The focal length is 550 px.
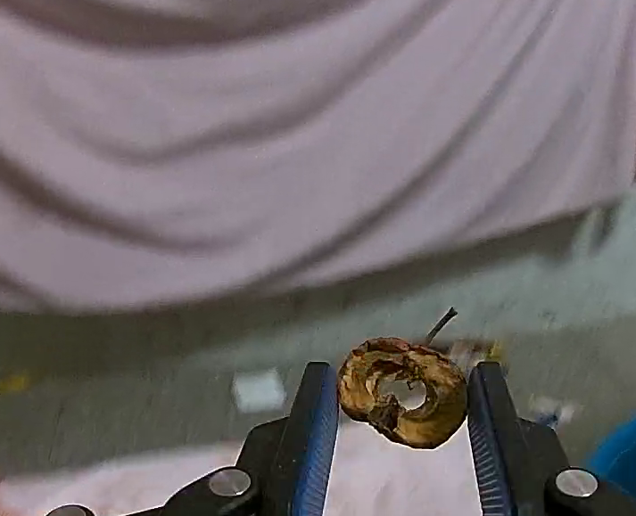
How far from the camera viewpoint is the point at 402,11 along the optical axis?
0.889 metres

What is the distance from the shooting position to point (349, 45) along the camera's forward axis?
0.895 m

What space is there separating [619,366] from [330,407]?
4.291 feet

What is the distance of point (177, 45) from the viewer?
0.844 m

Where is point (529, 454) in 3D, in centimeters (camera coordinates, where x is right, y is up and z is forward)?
(3.2, -3.1, 7.8)

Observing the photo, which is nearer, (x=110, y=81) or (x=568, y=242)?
(x=110, y=81)

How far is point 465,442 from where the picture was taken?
26.7cm

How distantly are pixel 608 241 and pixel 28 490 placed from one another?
1352 mm

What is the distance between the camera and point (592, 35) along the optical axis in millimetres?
942

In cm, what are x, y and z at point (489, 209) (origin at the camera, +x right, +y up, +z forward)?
(33.5, 9.4, 104.0)

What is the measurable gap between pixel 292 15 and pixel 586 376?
99.4 cm

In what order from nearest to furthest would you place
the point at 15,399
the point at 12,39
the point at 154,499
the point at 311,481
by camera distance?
the point at 311,481 < the point at 154,499 < the point at 12,39 < the point at 15,399

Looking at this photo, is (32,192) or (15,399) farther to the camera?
(15,399)

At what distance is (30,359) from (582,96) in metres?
1.273

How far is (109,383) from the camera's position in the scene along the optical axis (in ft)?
3.509

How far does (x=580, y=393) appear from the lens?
1.083 m

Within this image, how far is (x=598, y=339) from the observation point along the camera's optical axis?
1276mm

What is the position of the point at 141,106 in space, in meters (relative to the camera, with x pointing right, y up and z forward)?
(-0.298, 0.246, 0.854)

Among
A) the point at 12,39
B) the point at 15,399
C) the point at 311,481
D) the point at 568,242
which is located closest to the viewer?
the point at 311,481

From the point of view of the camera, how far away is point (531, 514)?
0.065m

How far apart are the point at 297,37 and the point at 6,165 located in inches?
21.02

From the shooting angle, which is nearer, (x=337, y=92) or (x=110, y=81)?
(x=110, y=81)

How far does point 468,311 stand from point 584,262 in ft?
1.093
